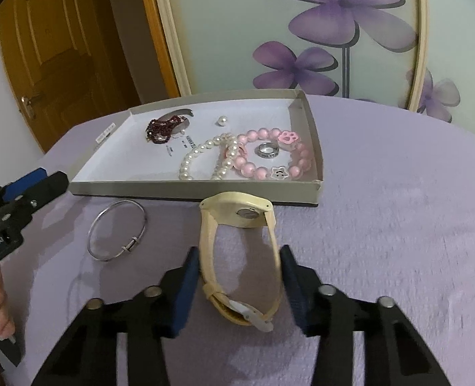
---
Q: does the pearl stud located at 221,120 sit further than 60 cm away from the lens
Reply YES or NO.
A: NO.
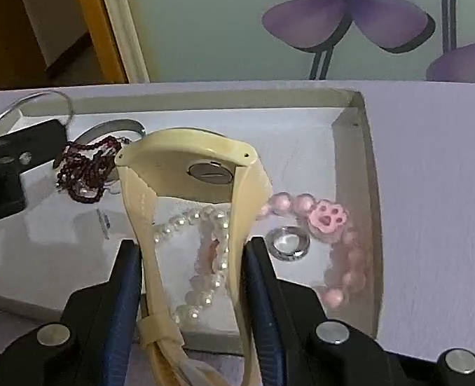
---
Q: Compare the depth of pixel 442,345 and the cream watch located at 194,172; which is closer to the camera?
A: cream watch located at 194,172
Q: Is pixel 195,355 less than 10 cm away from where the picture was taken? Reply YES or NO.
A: NO.
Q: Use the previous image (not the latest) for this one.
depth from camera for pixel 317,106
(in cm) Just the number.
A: 27.6
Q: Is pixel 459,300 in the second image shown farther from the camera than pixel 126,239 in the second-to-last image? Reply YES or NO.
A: YES.
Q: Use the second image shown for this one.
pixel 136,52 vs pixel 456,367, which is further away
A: pixel 136,52
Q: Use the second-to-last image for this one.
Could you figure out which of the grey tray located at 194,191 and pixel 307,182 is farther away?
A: grey tray located at 194,191
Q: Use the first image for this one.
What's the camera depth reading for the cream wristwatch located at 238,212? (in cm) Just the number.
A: 12.9
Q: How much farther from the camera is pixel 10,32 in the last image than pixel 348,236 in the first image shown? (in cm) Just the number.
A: 146.1
